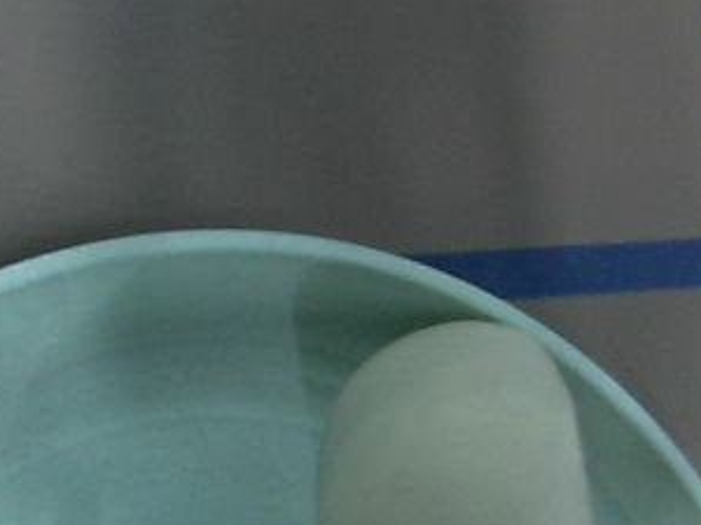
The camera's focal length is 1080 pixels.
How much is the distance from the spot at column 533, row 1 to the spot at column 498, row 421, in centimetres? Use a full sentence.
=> The direct distance between the spot at column 533, row 1 and the spot at column 498, row 421 works out to 9.6 cm.
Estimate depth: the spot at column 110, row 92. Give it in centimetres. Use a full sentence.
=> The spot at column 110, row 92 appears at a camera distance of 19.4 cm.
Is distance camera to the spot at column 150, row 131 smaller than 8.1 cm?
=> No.
